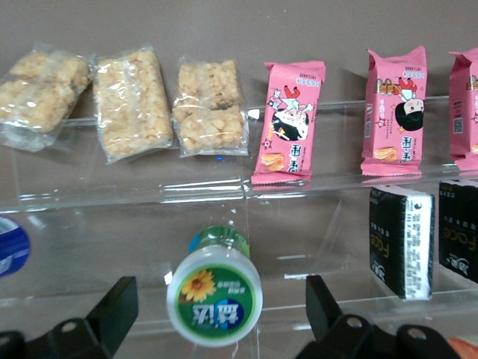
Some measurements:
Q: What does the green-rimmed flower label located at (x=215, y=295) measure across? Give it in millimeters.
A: Approx. 44 millimeters
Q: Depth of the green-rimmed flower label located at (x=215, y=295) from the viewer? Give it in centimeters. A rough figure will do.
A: Approx. 16 centimeters
